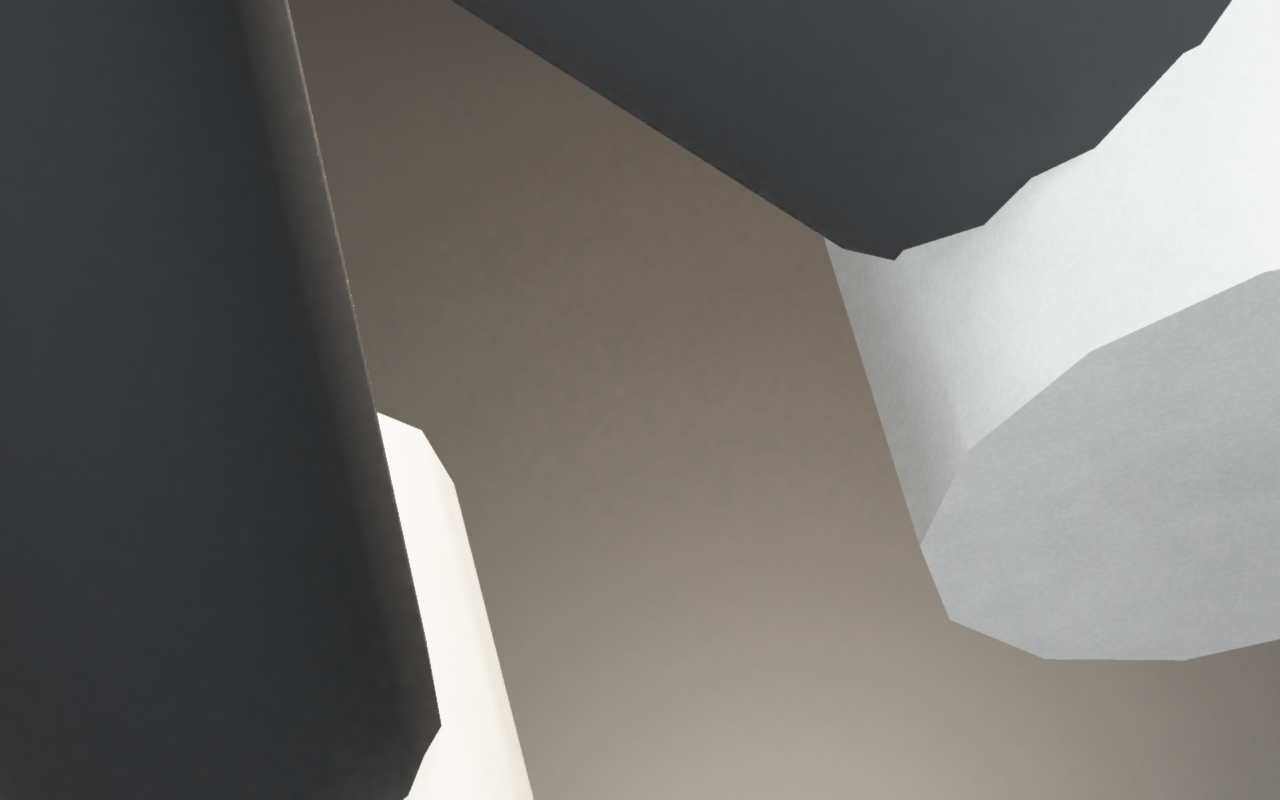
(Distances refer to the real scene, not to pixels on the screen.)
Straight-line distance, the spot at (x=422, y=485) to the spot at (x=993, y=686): 22cm.
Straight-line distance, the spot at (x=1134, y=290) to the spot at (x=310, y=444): 17cm.
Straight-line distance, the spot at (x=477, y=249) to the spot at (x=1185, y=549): 50cm.
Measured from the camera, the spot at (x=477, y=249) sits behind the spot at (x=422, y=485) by 24cm.
